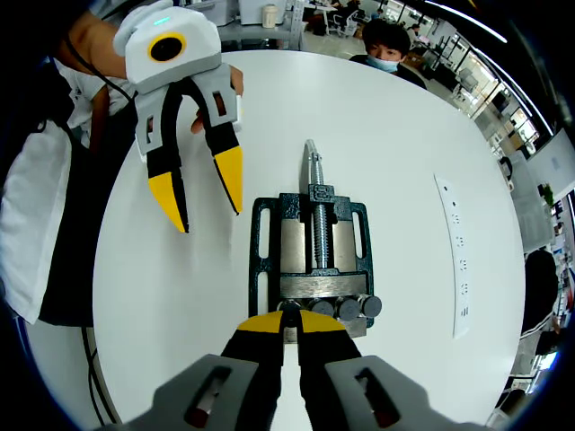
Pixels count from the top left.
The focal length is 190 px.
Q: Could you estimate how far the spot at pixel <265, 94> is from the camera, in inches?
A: ~11.7 in
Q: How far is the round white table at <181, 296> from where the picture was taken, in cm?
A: ~17.5 cm
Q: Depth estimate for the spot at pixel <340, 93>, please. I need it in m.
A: ~0.324 m
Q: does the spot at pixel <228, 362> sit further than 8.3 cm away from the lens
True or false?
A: False
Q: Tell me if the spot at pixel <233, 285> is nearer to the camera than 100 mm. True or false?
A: False
